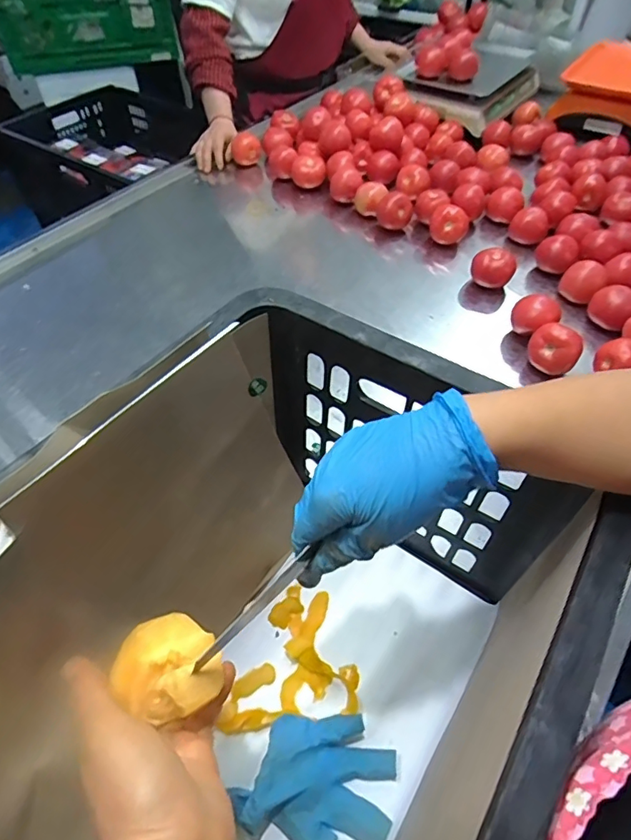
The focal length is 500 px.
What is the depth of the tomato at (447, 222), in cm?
89.8
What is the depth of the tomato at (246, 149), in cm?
110.3
